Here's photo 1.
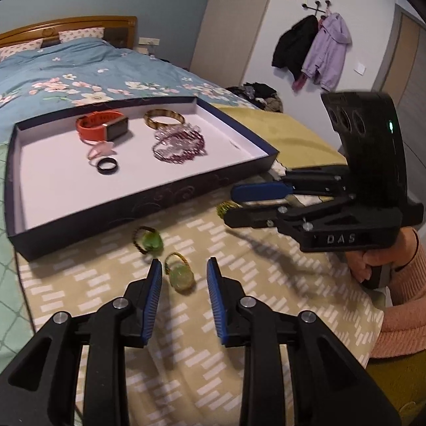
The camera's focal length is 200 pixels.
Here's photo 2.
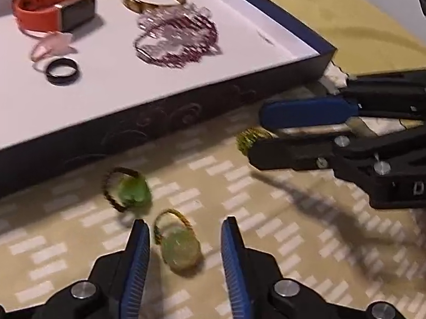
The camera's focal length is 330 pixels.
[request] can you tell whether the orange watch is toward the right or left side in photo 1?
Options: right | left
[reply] left
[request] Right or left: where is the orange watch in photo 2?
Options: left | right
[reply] left
